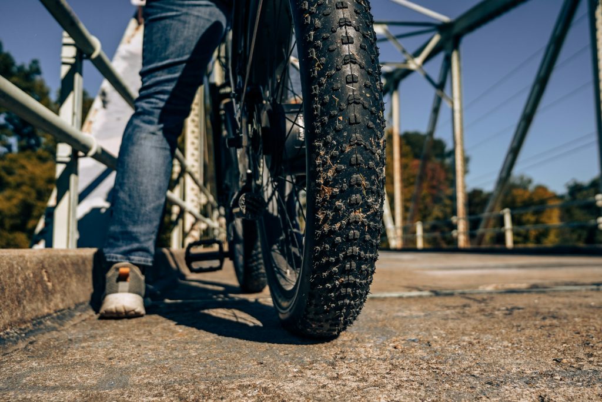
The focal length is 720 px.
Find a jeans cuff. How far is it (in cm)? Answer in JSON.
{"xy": [129, 259], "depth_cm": 146.5}
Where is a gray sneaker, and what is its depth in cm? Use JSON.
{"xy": [123, 292], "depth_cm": 141.6}
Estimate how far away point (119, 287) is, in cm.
141.7
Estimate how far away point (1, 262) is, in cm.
119.7
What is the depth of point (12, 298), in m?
1.223
